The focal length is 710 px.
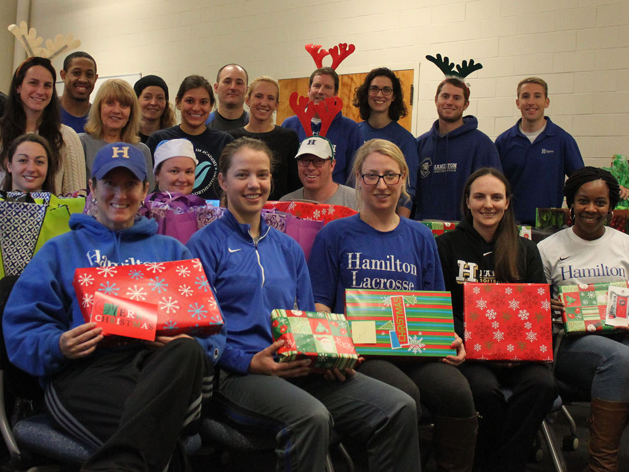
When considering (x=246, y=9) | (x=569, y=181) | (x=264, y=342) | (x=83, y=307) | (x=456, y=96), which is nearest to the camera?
(x=83, y=307)

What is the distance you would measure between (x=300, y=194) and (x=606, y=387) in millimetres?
1632

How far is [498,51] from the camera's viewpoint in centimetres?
560

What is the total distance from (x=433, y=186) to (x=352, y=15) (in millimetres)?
2539

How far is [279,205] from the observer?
309cm

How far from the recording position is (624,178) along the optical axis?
15.9ft

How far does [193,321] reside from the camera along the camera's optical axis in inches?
78.7

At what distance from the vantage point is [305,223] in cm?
298

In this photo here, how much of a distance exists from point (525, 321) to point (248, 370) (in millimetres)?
1152

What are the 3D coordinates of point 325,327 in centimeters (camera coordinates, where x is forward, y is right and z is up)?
(225, 3, -29)

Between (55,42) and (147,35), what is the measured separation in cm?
253

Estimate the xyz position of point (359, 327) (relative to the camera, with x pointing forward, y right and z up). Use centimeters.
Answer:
(250, 16, -32)

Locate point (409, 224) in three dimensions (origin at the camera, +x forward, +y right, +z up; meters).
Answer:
(2.90, 0.38, 0.05)

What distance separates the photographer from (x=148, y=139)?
3.89 metres

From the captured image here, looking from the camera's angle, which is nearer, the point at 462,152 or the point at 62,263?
the point at 62,263

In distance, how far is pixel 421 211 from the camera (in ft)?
15.0

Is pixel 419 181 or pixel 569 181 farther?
pixel 419 181

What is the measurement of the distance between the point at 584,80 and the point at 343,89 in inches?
82.6

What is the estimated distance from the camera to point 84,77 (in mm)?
4212

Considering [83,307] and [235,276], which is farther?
[235,276]

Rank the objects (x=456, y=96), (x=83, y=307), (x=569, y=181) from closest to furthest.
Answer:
(x=83, y=307) < (x=569, y=181) < (x=456, y=96)

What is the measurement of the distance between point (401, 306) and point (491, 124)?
345cm

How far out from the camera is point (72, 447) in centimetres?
186
